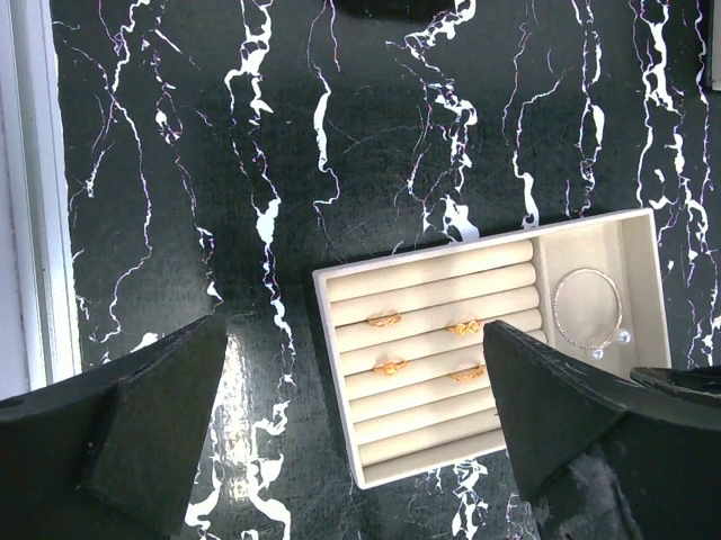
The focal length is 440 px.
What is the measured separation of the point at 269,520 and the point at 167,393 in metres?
0.22

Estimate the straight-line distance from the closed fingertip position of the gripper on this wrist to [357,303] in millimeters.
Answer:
118

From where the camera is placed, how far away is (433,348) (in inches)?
10.99

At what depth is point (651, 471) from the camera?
64mm

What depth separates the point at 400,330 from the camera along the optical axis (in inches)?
10.80

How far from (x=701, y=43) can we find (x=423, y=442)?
1.163 ft

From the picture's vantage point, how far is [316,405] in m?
0.28

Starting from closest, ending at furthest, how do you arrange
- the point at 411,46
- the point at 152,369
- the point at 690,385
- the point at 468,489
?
the point at 152,369 < the point at 690,385 < the point at 411,46 < the point at 468,489

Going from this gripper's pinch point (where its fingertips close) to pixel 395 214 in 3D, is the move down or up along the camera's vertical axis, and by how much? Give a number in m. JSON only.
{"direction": "up", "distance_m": 0.058}

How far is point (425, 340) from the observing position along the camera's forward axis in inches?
10.94

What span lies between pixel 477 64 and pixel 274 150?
0.15m

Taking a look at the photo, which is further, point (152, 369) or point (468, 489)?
point (468, 489)

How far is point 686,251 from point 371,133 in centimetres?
25.9

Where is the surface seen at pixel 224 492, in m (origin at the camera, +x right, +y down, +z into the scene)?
(-0.086, 0.137, 0.273)

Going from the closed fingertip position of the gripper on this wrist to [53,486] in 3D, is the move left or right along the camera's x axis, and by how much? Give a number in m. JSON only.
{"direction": "left", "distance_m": 0.045}

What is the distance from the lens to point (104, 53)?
246 millimetres

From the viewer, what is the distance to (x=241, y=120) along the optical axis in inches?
10.34

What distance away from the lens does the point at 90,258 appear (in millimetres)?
250

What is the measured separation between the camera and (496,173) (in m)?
0.30

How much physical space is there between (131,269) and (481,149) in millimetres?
233

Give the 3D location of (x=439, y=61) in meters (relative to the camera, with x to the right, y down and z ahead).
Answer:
(0.051, -0.139, 0.285)

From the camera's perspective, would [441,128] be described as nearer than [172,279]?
No

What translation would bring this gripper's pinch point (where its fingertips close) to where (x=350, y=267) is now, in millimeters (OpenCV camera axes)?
(-5, -23, 110)

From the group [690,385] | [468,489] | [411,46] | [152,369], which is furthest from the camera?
[468,489]

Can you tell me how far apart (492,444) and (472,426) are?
0.054 feet

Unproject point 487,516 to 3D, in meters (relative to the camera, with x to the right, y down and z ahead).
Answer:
(0.089, 0.174, 0.311)

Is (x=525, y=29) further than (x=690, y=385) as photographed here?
Yes
